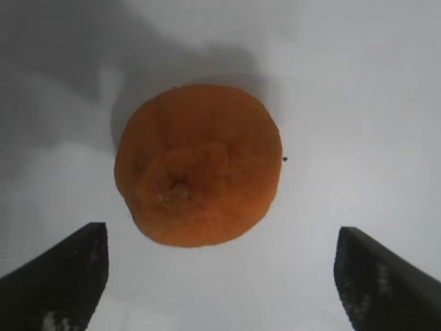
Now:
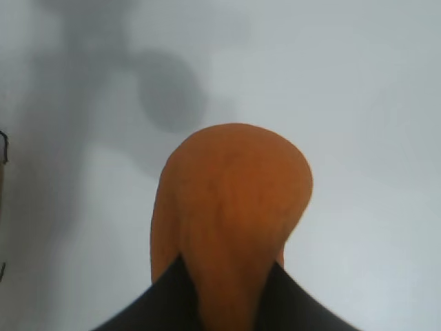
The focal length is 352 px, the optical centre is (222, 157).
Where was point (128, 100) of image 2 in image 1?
out of view
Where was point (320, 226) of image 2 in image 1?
[291, 35]
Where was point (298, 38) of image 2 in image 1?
out of view
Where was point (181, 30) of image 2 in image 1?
out of view
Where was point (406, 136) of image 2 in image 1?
out of view
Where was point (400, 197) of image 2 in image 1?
out of view
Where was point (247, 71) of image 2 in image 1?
out of view
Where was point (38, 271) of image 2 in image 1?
out of view
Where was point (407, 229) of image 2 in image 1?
out of view
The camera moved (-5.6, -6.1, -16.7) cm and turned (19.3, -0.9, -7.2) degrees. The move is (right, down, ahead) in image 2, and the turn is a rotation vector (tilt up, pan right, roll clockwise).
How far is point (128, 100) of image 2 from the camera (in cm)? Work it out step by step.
Match in image 1: out of view, so can't triangulate
Depth ≈ 34.9 cm
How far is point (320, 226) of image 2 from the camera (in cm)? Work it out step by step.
Match in image 1: (291, 35)
Lens distortion: small
Without the rotation = (291, 35) rotated by (-19.3, 0.9, 7.2) degrees = (300, 167)
Disparity in y = 167 - 226 = -59 px
Pixels from centre = 167 - 157 = 10 px
Depth = (focal length × move down - pixels from centre × move ahead) / disparity = (352 × (-6.1) - 10 × (-16.7)) / (-59) = (-2147.2 - (-167)) / (-59) = -1980.2 / (-59) = 33.6 cm
